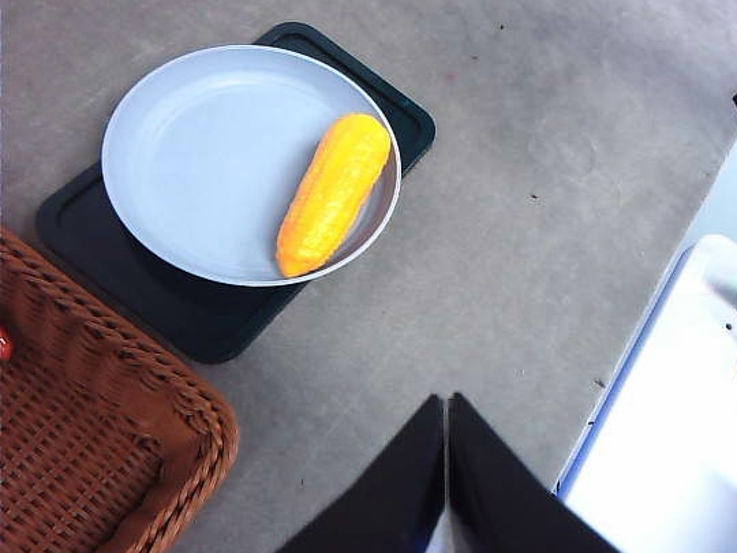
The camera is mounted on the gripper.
- From this vantage point, how far off is the plate?
- about 47.1 centimeters
- i wonder if the plate is wider than 36 centimeters
- nope
